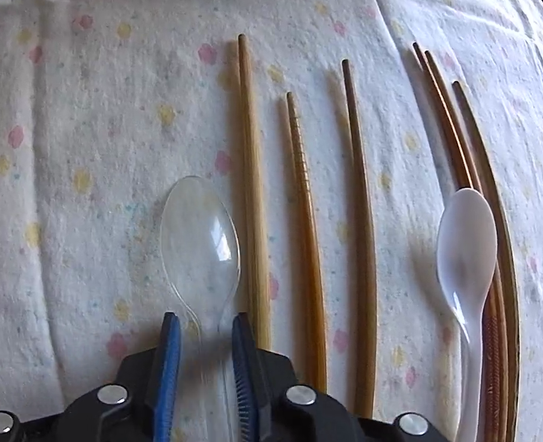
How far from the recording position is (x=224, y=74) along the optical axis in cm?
14.6

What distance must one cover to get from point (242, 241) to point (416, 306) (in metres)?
0.086

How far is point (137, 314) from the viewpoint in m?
0.123

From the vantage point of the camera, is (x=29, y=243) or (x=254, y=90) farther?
(x=254, y=90)

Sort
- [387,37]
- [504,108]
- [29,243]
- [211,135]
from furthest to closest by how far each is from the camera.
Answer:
[504,108] > [387,37] > [211,135] > [29,243]

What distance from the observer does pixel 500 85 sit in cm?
20.3

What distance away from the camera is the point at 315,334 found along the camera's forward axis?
13.9 centimetres

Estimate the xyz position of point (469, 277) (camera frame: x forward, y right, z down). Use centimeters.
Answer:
(16.1, 9.8, 2.6)

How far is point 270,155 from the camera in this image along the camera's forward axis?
5.75 inches

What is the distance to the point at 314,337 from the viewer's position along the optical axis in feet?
0.457

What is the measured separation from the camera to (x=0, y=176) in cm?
11.4

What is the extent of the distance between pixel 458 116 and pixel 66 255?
20.5 centimetres

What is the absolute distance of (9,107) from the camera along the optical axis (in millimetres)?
118

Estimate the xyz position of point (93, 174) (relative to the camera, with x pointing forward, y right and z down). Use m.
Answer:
(0.125, -0.066, -0.018)

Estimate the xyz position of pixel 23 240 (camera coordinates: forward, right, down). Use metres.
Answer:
(0.114, -0.091, 0.007)

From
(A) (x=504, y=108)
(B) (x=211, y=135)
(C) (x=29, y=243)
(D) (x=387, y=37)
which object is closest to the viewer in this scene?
(C) (x=29, y=243)

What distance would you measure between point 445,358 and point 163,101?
173mm

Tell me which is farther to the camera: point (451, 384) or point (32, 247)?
point (451, 384)

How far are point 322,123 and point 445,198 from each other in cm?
7.2

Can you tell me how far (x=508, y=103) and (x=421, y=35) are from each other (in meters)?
0.079

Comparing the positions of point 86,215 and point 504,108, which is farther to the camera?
point 504,108

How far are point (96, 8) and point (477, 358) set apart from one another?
25.2 cm

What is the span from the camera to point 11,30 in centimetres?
12.2
